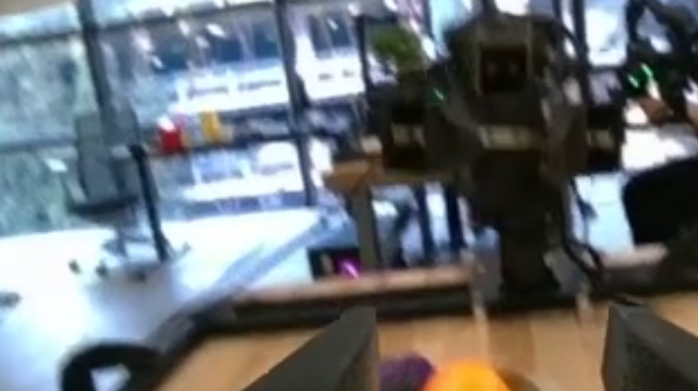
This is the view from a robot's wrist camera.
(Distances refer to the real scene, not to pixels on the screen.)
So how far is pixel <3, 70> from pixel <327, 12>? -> Pixel <327, 12> lies at a distance from pixel <3, 70> of about 213.9 cm.
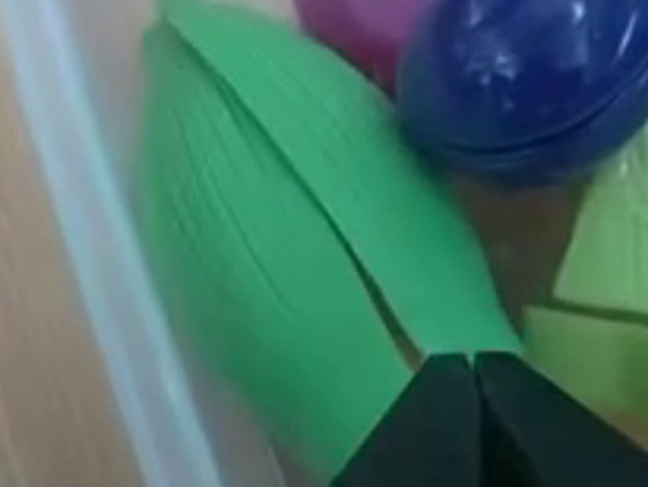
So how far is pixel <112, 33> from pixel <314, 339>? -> Pixel <314, 339> lies at a distance from pixel <112, 33> of about 9.7 cm.
